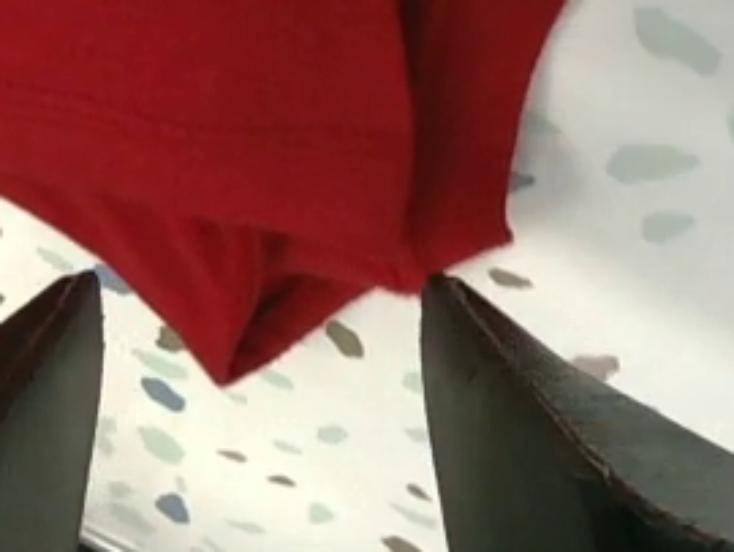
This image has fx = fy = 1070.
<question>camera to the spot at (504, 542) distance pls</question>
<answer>103 millimeters.</answer>
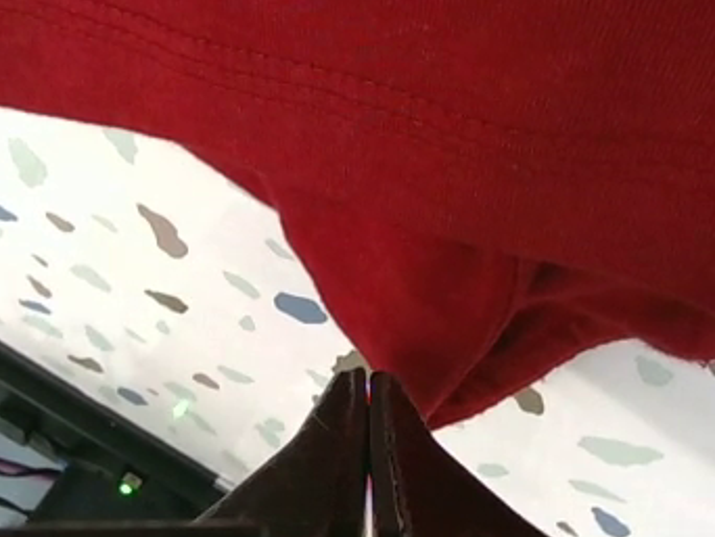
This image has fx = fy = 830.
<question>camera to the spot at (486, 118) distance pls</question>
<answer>106 millimeters.</answer>
